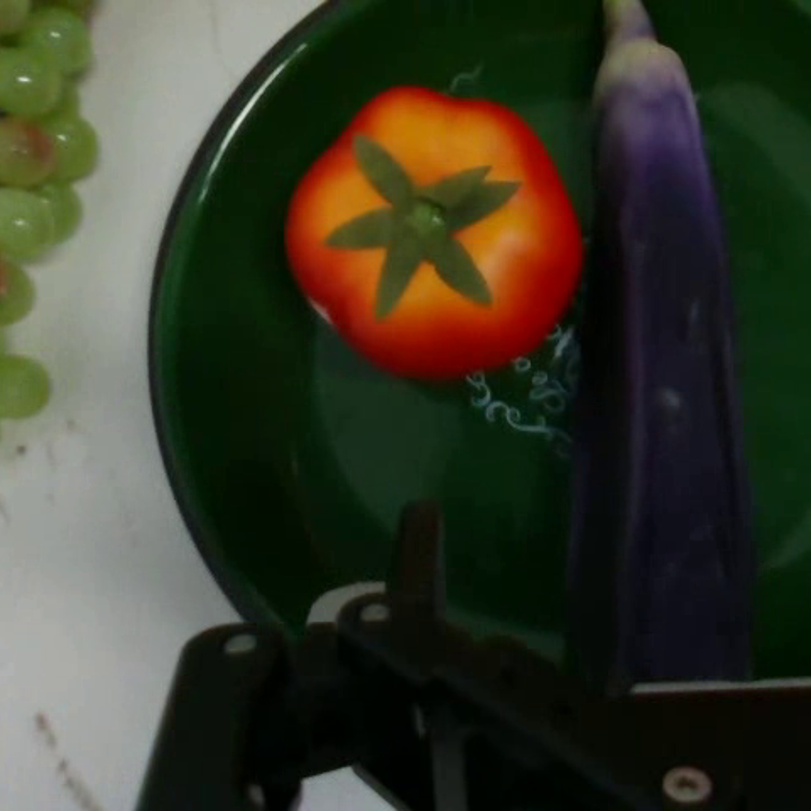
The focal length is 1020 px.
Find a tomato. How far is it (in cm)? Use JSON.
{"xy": [435, 240], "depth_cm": 23.9}
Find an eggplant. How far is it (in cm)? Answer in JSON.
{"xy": [659, 548], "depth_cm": 23.4}
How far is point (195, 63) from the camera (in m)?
0.31
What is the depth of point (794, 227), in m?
0.28
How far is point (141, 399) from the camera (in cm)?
29.6
